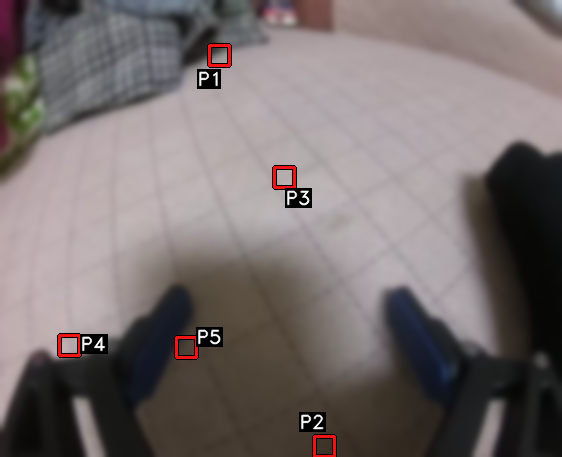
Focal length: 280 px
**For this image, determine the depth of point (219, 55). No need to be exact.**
Approximately 0.31 m

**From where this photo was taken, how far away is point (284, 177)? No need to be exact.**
Approximately 0.15 m

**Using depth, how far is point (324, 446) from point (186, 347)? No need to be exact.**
Approximately 0.06 m

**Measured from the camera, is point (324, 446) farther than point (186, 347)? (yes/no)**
No

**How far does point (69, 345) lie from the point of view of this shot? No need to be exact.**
Approximately 0.10 m

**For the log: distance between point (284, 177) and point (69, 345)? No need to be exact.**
Approximately 0.14 m

